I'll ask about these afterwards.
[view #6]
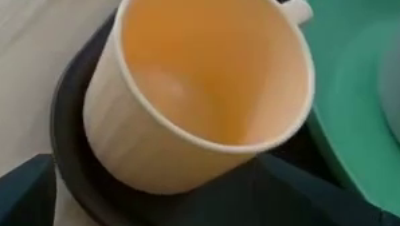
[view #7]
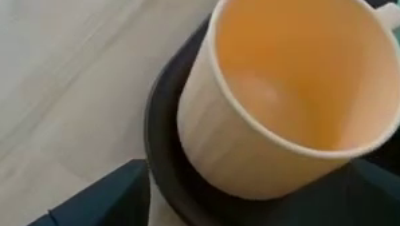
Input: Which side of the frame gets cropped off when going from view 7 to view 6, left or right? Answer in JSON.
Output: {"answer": "left"}
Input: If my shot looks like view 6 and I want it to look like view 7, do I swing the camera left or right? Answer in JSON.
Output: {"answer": "left"}
